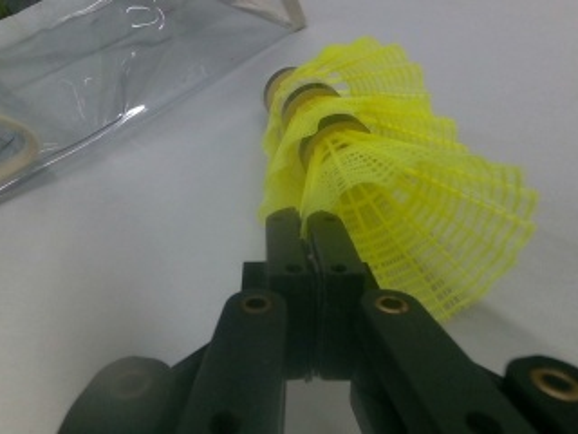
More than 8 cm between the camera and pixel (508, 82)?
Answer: Yes
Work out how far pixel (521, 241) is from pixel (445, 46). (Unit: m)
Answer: Just about 0.132 m.
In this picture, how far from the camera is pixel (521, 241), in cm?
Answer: Pixel (521, 241) sits about 13.7 cm away.
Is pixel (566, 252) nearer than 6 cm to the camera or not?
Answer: No
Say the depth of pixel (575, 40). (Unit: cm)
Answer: Approximately 20.4 cm.
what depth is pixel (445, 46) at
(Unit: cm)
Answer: Estimated at 22.0 cm.
